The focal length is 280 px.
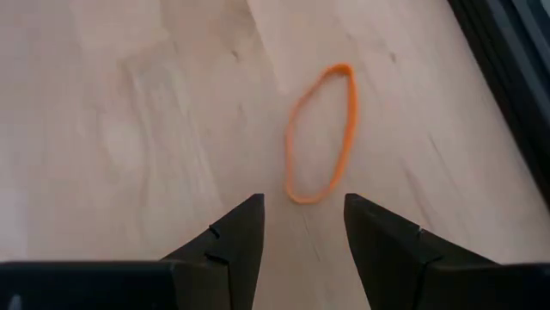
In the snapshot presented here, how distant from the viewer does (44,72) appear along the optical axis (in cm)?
14.4

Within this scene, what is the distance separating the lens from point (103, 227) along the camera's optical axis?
13.2 centimetres

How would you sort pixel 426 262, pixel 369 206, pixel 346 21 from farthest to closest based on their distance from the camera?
pixel 346 21
pixel 369 206
pixel 426 262

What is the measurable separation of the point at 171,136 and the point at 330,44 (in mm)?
98

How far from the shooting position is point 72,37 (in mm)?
147

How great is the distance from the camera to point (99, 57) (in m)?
0.146

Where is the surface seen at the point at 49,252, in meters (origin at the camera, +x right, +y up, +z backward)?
(-0.107, -0.045, -0.129)

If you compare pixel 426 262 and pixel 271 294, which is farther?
pixel 271 294

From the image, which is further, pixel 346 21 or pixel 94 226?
pixel 346 21

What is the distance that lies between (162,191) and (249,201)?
6.1 centimetres

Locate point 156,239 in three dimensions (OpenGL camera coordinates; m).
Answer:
(-0.057, -0.039, -0.132)

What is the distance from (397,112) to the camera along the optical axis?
14.6cm

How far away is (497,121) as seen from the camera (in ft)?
0.482

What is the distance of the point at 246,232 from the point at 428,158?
0.112 metres

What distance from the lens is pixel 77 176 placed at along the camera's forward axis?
5.33 inches

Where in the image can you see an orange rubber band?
[320, 133]

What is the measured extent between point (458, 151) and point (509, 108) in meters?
0.035

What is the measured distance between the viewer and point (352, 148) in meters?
0.142
